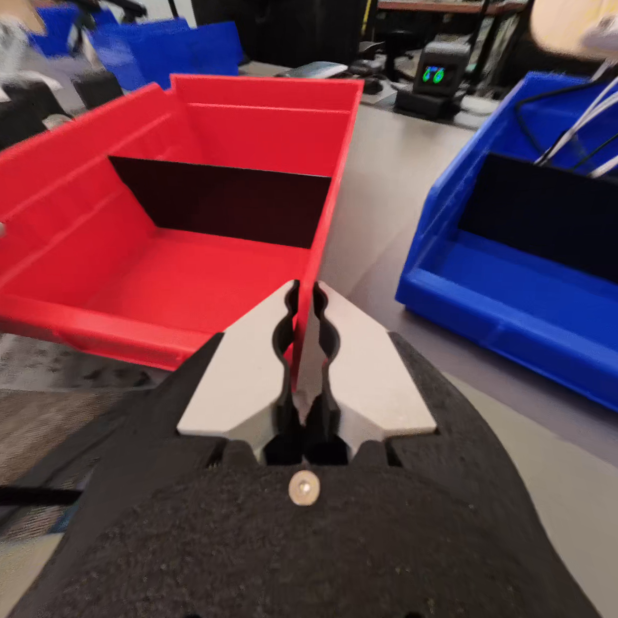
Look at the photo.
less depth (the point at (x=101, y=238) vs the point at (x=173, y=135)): the point at (x=101, y=238)
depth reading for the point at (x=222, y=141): 0.319 metres
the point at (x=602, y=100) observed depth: 0.254 metres
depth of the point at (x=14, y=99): 0.424 metres
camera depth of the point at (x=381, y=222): 0.292 metres
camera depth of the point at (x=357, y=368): 0.080 metres
